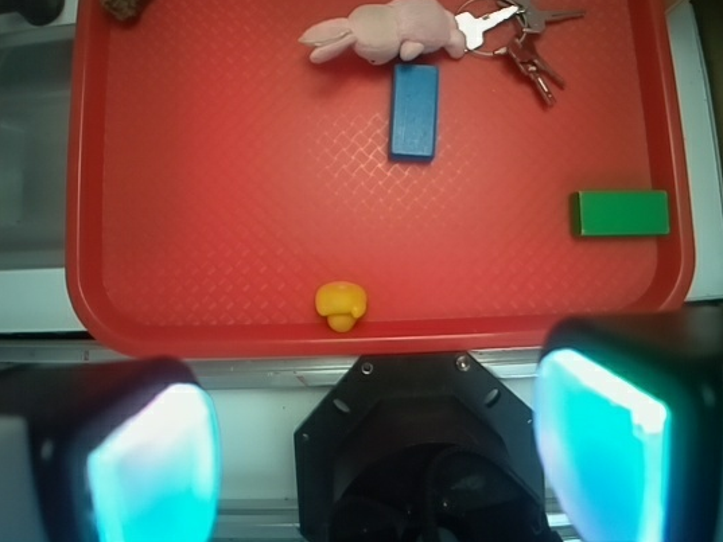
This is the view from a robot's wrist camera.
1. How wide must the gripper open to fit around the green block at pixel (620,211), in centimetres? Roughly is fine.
3
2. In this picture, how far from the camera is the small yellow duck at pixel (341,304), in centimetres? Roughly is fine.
27
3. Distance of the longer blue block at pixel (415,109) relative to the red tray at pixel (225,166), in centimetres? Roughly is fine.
13
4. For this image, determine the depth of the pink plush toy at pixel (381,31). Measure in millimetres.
267
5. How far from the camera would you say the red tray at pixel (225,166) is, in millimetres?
297
